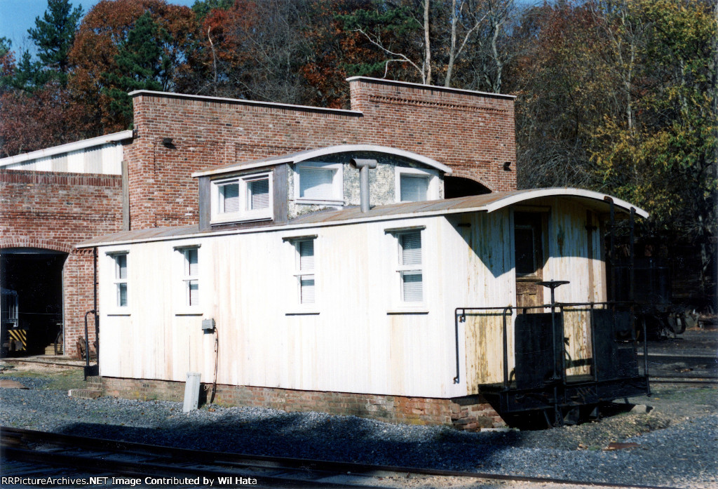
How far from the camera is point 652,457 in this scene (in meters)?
10.4

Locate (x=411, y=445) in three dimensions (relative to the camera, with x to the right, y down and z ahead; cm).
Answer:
(68, 258, 1133)

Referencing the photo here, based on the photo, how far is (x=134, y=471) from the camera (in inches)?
393

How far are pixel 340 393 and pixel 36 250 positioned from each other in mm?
13421

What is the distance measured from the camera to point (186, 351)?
1589cm

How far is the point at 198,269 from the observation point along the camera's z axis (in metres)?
15.9

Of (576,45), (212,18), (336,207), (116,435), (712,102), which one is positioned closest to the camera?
(116,435)

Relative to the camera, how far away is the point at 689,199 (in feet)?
113

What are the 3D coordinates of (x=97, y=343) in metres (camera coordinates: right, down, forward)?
(-5.45, 2.06, 18.34)

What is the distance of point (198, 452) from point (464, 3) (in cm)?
3478

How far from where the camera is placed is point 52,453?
11070 millimetres

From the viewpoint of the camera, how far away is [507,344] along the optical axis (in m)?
12.9

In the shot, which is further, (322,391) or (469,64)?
(469,64)

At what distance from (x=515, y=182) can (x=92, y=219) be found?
13.5 meters

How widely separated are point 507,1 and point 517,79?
5.24 meters

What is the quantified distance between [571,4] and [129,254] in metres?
36.5

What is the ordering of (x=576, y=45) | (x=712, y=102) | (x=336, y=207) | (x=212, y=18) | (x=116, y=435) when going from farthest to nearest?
(x=212, y=18) → (x=576, y=45) → (x=712, y=102) → (x=336, y=207) → (x=116, y=435)

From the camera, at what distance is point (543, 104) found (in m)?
41.8

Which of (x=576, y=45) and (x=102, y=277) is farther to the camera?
(x=576, y=45)

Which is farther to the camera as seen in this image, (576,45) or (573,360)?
(576,45)

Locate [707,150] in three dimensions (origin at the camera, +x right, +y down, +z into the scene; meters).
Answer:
(12.04, -3.25, 30.50)

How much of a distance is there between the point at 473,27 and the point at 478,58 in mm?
2868

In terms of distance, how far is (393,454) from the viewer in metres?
10.9
